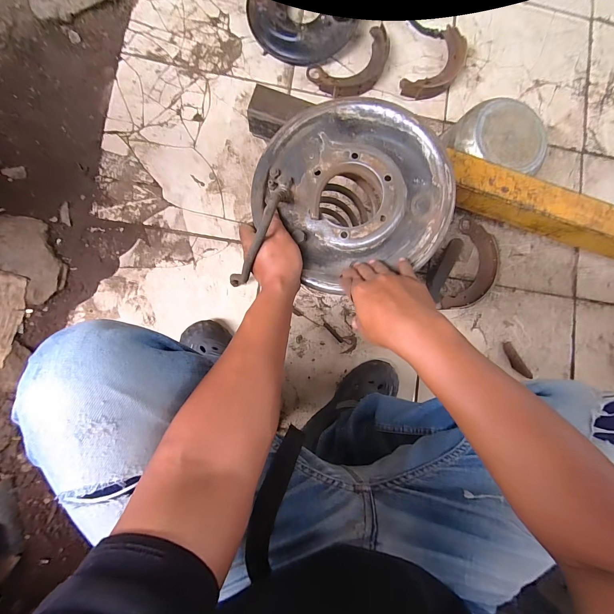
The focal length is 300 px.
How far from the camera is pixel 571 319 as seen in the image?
2.508 feet

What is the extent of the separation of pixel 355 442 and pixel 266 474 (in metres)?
0.23

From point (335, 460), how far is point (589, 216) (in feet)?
2.23

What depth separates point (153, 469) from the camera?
0.22m

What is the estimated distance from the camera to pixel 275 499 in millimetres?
295

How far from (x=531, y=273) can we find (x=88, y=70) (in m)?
1.16

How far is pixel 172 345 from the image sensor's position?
0.984 ft

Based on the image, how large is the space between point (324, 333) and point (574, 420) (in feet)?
1.46

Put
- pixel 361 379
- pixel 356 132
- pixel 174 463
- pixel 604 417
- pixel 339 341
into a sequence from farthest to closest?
pixel 339 341, pixel 361 379, pixel 356 132, pixel 604 417, pixel 174 463

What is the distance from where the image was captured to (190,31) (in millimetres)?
709

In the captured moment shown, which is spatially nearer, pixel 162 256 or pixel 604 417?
pixel 604 417

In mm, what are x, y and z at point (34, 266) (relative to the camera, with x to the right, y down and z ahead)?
(-567, -85, 621)

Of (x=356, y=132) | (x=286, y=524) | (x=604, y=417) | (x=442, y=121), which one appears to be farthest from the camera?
(x=442, y=121)

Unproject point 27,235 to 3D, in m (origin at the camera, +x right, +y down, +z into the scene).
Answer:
(-0.588, -0.151, 0.627)

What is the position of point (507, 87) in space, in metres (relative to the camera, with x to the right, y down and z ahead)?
(0.522, -0.573, 0.779)

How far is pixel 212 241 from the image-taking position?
0.69 meters

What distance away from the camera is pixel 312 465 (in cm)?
36.1

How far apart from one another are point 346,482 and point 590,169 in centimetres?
100.8

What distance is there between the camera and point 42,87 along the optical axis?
66.7 centimetres

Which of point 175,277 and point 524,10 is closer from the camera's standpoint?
point 175,277

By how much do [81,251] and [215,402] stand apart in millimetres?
613

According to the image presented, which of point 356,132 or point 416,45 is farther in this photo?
point 416,45

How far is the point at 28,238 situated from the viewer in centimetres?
62.6
